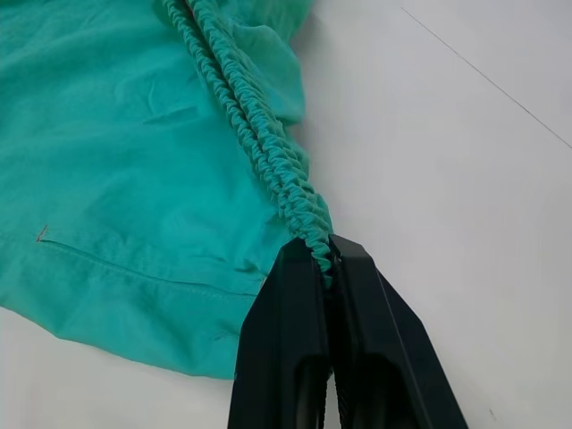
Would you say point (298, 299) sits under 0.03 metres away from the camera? no
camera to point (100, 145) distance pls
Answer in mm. Maybe 173 millimetres.
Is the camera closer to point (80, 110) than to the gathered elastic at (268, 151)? no
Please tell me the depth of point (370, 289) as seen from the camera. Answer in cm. The camera is 6.8 centimetres from point (370, 289).
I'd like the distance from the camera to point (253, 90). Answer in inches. Looks like 4.1 inches.
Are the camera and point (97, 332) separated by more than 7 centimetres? yes
